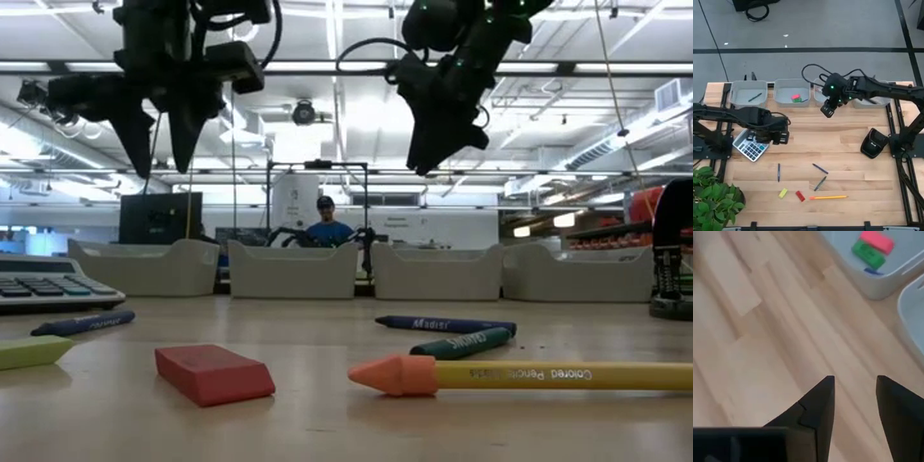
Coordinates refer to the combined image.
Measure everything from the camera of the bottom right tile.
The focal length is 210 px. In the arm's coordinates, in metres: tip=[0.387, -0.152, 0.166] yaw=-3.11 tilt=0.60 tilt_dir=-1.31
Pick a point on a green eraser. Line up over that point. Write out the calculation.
Green eraser: at (872, 249)
Spot straight below the gripper: (867, 391)
Gap right in the picture ≈ 0.012 m
Gap up in the picture ≈ 0.197 m
Picture right, in the arm's axes = (cos(yaw), sin(yaw)) = (cos(-3.11), sin(-3.11)) = (-1.000, -0.032)
Picture up, in the arm's axes = (-sin(yaw), cos(yaw)) = (0.032, -1.000)
Move = gap right × picture right + gap up × picture up = 0.012 × (-1.000, -0.032) + 0.197 × (0.032, -1.000) = (-0.006, -0.197) m
Goal = tip + move = (0.387, -0.152) + (-0.006, -0.197) = (0.381, -0.349) m
Distance to move = √((-0.006)² + (-0.197)²) = 0.197 m
Lined up to begin with (within 0.02 m)? 0.197 ≥ 0.02, so no
